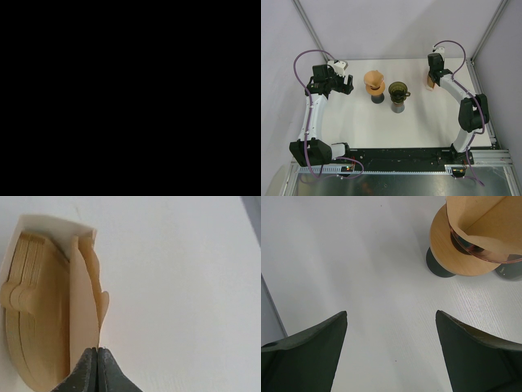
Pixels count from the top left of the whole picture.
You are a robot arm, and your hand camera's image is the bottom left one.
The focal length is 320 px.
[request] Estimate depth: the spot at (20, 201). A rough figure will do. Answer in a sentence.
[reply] That's 0.35 m.
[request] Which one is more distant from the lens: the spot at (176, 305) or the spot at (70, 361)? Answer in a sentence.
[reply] The spot at (176, 305) sits farther back.
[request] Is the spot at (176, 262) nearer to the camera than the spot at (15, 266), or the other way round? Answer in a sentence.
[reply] I'd say the spot at (15, 266).
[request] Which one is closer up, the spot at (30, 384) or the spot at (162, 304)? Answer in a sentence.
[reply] The spot at (30, 384) is closest.
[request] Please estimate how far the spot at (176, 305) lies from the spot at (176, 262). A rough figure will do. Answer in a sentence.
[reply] The distance is about 0.05 m.
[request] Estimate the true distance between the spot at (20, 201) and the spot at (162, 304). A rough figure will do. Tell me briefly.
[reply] approx 0.19 m
